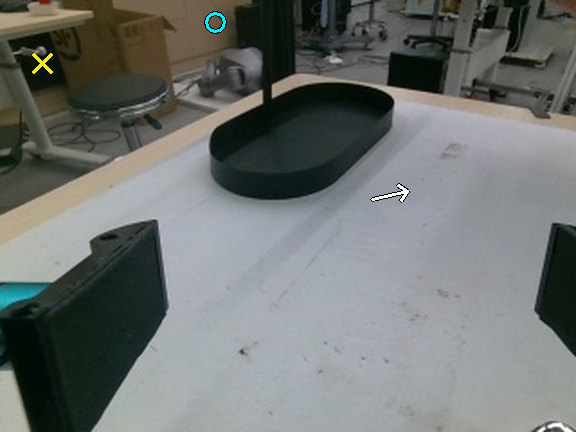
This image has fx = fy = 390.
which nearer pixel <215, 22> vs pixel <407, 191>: pixel <407, 191>
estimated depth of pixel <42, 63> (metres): 2.23
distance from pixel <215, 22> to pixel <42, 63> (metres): 1.33
